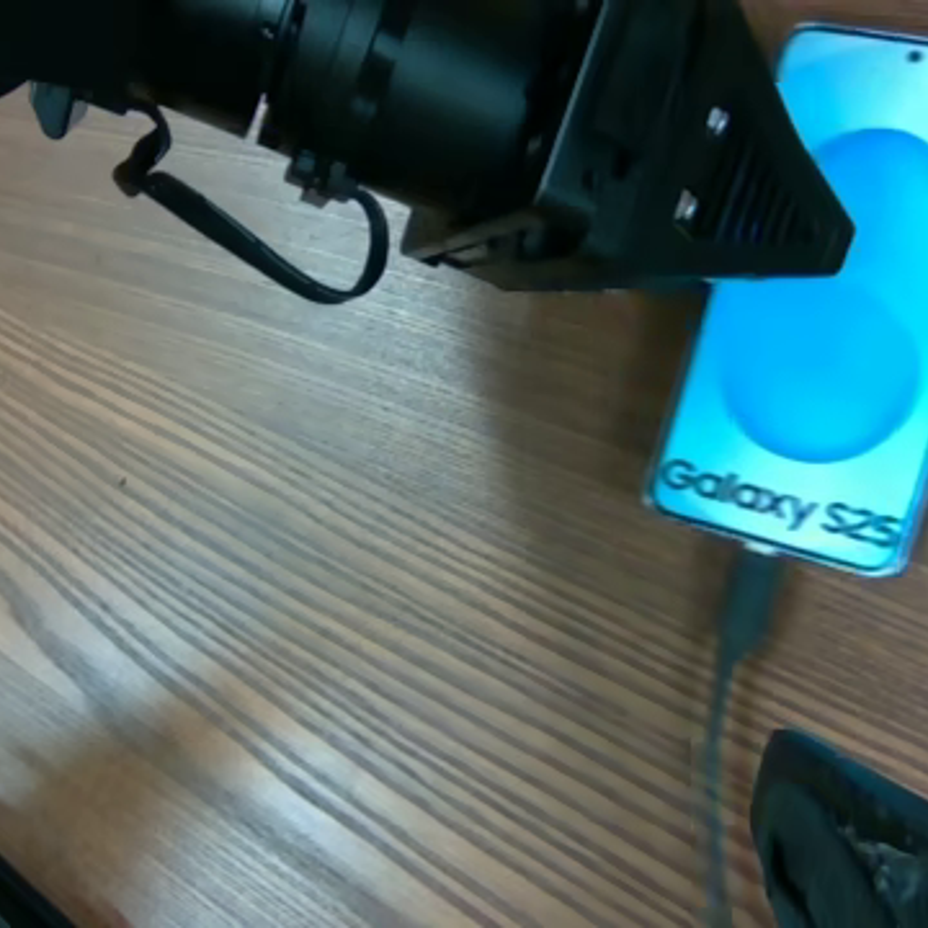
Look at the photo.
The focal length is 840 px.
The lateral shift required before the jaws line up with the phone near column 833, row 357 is 138 mm right.
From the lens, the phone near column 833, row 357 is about 241 mm away.
